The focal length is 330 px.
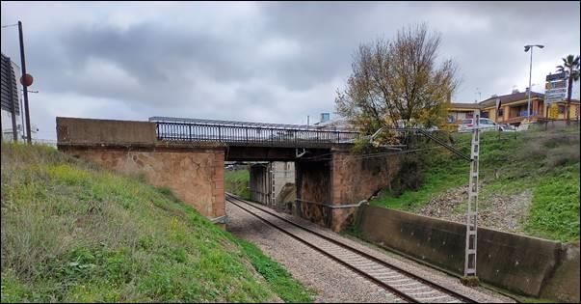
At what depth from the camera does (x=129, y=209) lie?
902 cm

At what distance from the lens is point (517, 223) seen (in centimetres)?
1262

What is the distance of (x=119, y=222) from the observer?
287 inches

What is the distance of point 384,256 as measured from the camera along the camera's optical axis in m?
15.2

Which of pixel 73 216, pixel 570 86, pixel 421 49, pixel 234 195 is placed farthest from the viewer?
pixel 234 195

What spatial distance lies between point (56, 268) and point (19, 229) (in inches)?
38.3

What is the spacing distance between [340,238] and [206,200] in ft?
26.8

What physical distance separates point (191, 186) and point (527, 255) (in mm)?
14765

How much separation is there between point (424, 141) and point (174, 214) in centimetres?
1808

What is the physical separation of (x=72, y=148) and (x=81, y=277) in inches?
480

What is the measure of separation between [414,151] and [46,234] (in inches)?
815

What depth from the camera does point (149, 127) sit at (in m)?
16.9

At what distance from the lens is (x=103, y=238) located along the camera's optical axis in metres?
6.27

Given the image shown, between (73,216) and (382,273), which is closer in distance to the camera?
(73,216)

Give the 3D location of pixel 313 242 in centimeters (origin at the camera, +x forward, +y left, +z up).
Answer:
(1748, -123, -481)

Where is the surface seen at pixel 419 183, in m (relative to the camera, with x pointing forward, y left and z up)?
(22.03, -8.65, -2.13)

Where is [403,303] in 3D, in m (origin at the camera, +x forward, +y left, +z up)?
(4.07, -1.39, -1.87)

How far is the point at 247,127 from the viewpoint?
19828mm

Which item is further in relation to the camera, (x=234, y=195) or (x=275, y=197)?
(x=234, y=195)

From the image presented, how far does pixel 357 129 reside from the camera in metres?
24.3

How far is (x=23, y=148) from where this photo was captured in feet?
22.0

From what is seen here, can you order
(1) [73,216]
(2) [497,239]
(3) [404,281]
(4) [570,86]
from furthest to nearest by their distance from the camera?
(2) [497,239], (3) [404,281], (1) [73,216], (4) [570,86]

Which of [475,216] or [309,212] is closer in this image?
[475,216]
